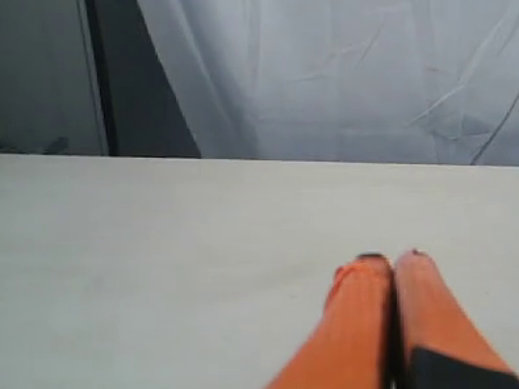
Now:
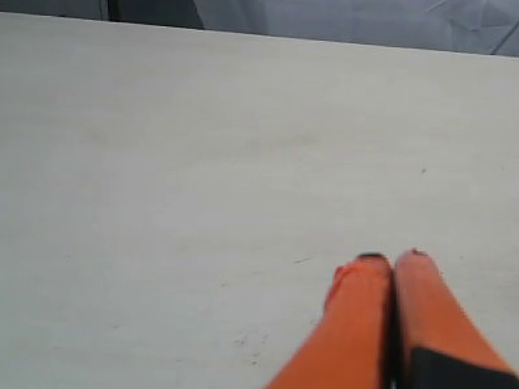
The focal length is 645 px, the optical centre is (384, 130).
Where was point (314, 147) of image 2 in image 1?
[304, 283]
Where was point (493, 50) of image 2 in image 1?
[474, 159]
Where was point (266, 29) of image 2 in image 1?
[257, 150]
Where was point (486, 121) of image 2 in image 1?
[468, 240]
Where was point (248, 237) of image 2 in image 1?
[242, 388]
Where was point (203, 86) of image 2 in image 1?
[197, 222]
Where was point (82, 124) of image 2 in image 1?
[82, 274]
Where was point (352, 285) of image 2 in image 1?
on the gripper
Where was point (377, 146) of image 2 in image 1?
hidden
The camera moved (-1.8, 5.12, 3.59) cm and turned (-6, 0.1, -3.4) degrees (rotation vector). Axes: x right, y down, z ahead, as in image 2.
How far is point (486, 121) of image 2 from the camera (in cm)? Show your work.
In image 1: (468, 240)
Lens distortion: small
Corrected for the turn = (468, 240) rotated by (6, -0.1, 3.4) degrees = (461, 176)
Shift in y = 176 - 121 = 55 px
Pixels from centre = 176 - 130 = 46 px
Depth = (focal length × move down - pixels from centre × move ahead) / shift = (645 × 5.12 - 46 × 3.59) / 55 = (3302.4 - 165.14) / 55 = 3137.26 / 55 = 57.0 cm
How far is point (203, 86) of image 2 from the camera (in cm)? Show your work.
In image 1: (197, 222)
Lens distortion: small
Corrected for the turn = (197, 222) rotated by (6, -0.1, 3.4) degrees = (194, 143)
Shift in y = 143 - 86 = 57 px
Pixels from centre = 143 - 130 = 13 px
Depth = (focal length × move down - pixels from centre × move ahead) / shift = (645 × 5.12 - 13 × 3.59) / 57 = (3302.4 - 46.67) / 57 = 3255.73 / 57 = 57.1 cm
